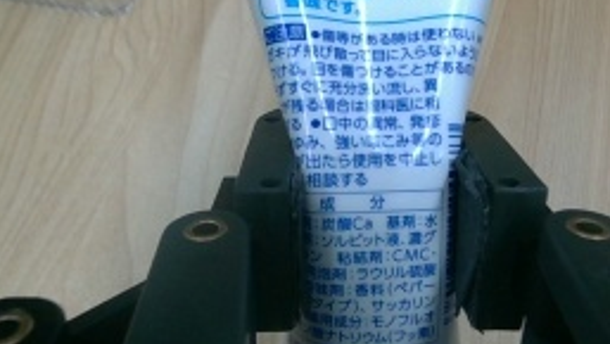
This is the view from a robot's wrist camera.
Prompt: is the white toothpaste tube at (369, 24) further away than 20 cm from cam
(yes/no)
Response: no

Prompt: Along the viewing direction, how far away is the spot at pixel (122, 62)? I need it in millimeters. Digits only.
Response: 216

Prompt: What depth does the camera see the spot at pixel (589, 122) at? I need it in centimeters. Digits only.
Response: 18.6

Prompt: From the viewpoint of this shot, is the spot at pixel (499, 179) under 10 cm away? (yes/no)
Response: yes

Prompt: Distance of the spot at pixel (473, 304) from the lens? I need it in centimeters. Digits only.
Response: 8.6

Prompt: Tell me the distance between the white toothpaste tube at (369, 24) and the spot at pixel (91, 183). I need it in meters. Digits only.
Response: 0.145

